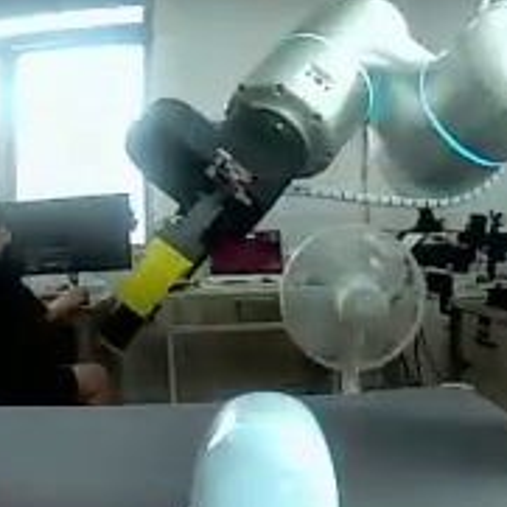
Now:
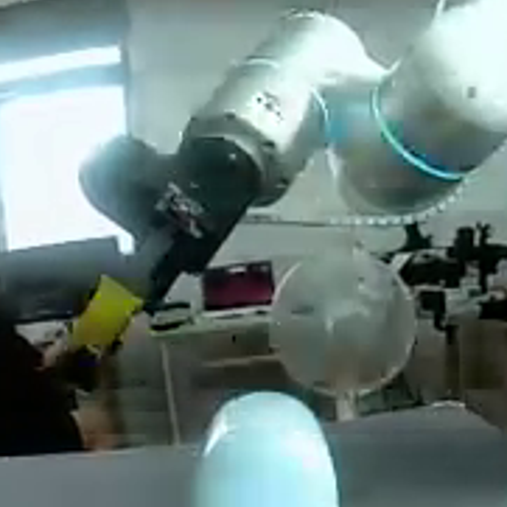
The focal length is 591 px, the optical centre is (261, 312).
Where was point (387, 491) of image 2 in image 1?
[391, 474]
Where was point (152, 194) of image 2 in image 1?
[200, 159]
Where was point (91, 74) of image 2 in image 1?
[113, 32]
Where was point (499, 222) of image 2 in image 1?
out of view
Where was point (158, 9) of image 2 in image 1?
out of view
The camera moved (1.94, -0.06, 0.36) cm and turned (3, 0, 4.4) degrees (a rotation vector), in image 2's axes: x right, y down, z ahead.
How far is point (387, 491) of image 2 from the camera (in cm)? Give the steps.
Same point in image 1: (391, 474)
Lens distortion: too large to triangulate
Depth by eye ≈ 50.3 cm
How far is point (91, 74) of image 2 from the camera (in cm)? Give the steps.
Same point in image 1: (113, 32)
Lens distortion: too large to triangulate
Depth by eye ≈ 276.7 cm
